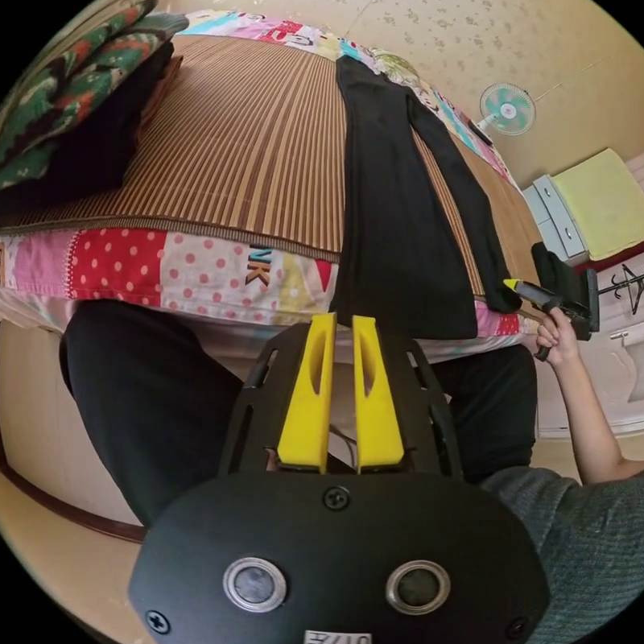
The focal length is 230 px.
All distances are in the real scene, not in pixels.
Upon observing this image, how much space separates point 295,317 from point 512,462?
1.761ft

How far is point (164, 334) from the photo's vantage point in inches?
8.64

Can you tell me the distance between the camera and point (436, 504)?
0.04 meters

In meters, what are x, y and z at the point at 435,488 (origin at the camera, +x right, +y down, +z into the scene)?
(0.028, 0.043, 0.045)

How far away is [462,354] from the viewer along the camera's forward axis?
0.52 m

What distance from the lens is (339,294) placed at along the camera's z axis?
0.27m

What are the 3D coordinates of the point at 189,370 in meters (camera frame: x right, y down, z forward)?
(-0.138, 0.050, 0.213)

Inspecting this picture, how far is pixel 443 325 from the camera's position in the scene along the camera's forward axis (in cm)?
34.9

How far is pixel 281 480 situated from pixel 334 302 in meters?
0.23

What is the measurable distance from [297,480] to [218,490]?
0.87 inches

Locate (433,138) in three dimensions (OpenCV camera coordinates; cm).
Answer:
(33.3, -58.2, 51.6)

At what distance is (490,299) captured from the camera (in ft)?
1.33

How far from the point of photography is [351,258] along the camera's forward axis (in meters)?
0.29

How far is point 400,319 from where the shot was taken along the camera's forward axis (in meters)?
0.31

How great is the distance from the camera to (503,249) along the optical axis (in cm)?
55.7
